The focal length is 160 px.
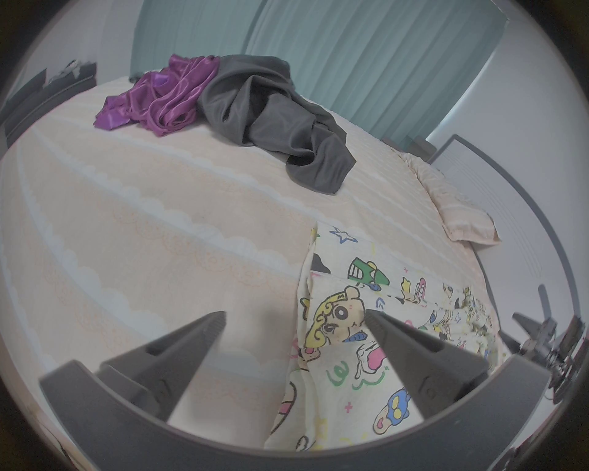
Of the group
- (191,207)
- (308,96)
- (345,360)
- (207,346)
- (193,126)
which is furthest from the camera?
(308,96)

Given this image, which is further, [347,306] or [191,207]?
[191,207]

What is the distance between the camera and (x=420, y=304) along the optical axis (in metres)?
0.123

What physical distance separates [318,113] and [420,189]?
58.9cm

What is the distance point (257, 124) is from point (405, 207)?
0.357 m

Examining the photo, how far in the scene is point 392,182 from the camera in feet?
1.326

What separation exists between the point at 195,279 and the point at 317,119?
34.7cm

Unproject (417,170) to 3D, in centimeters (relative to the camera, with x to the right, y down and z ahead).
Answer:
(66.5, -35.2, 68.0)

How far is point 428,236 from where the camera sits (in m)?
0.305

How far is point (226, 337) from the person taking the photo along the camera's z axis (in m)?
0.084

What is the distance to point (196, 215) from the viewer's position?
12.1 centimetres

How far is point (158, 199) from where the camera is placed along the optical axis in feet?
0.368

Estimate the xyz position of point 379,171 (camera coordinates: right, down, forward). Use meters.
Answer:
(0.249, -0.186, 0.407)

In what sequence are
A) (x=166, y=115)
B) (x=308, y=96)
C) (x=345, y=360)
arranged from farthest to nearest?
(x=308, y=96), (x=166, y=115), (x=345, y=360)

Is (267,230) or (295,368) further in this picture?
(267,230)

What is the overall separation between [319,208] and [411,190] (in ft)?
1.644

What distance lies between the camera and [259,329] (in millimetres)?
95

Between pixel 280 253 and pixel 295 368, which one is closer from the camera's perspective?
pixel 295 368

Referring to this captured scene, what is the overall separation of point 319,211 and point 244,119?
15.6 cm

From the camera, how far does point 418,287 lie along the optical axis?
17.6 centimetres

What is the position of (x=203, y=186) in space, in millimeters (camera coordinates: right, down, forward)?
(-88, -48, 140)

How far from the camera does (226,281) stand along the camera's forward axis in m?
0.104

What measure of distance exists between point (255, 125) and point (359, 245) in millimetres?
218
